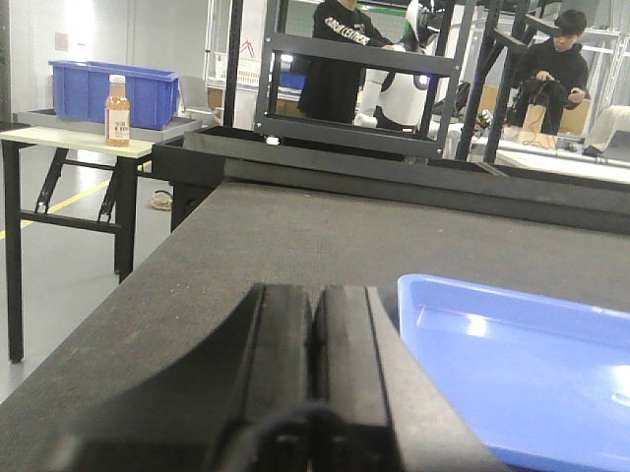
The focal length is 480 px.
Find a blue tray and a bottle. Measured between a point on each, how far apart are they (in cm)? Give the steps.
Blue tray: pixel (533, 368), depth ~ 45.2 cm
Bottle: pixel (116, 103), depth ~ 129.4 cm
Gap in the image plane ~ 83.1 cm
Depth gap = 129.4 - 45.2 = 84.2 cm
Straight-line distance = sqrt(gap in the image plane**2 + depth gap**2) = sqrt(83.1**2 + 84.2**2) = 118.3 cm
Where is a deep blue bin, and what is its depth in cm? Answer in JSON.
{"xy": [82, 83], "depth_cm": 143.3}
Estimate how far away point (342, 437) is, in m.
0.070
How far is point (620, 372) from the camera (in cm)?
46.2
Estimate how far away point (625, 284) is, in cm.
70.0
